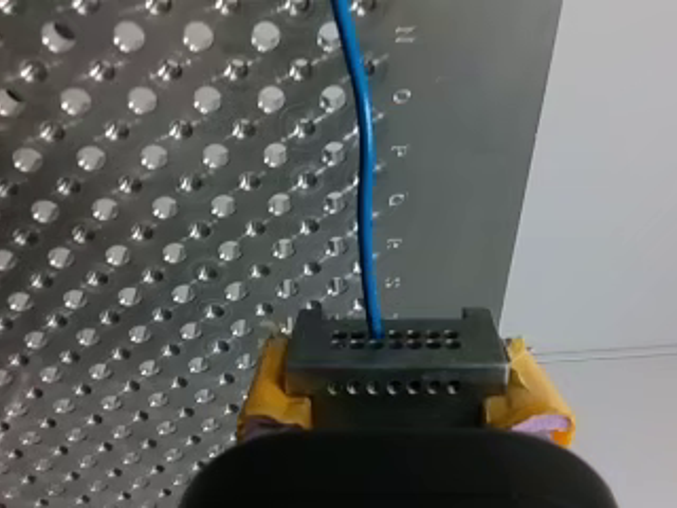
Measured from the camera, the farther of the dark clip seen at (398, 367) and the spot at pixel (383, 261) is the spot at pixel (383, 261).
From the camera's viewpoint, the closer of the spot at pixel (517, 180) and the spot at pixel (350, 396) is the spot at pixel (350, 396).
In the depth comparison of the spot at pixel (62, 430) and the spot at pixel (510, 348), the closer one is the spot at pixel (510, 348).
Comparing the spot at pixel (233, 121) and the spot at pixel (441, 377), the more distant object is the spot at pixel (233, 121).
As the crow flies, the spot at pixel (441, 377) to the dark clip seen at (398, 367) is 1 cm.
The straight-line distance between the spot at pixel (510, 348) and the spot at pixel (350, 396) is 4 cm.
